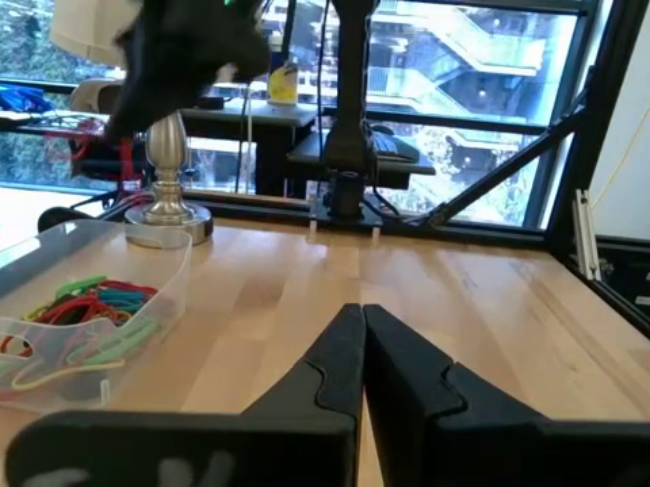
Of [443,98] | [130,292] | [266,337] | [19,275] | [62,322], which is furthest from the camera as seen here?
[443,98]

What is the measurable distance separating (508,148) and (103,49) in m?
2.754

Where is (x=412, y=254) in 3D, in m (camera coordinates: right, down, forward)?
(0.135, 0.018, 0.690)

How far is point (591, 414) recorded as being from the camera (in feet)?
1.212

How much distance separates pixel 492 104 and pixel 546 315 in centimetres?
259.6

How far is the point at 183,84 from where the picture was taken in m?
0.324

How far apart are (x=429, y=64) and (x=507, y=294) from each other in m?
2.455

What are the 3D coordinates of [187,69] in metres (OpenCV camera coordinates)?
(-0.101, -0.127, 0.317)

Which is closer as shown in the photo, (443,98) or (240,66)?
(240,66)

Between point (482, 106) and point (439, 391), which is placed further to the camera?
point (482, 106)

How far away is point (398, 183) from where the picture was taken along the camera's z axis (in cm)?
111.1

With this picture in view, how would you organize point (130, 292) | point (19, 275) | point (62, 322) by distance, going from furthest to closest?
point (19, 275)
point (130, 292)
point (62, 322)

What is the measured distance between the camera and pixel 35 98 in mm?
2496

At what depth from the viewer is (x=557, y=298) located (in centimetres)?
58.8

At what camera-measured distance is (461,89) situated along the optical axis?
9.076 ft

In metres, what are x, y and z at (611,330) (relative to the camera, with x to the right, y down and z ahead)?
(0.332, 0.102, 0.516)

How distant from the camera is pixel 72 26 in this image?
1.562 ft

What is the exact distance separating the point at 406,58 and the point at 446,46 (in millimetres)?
244

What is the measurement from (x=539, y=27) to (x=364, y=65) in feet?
8.637

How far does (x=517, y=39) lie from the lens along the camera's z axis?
8.898 feet

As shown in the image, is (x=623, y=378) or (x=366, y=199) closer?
(x=623, y=378)

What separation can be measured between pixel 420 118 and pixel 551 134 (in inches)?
83.10

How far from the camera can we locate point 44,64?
9.340ft
